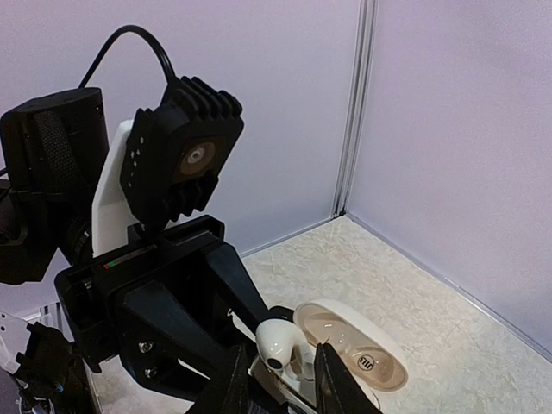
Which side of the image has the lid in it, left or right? Right
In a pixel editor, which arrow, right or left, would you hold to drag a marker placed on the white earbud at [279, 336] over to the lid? Right
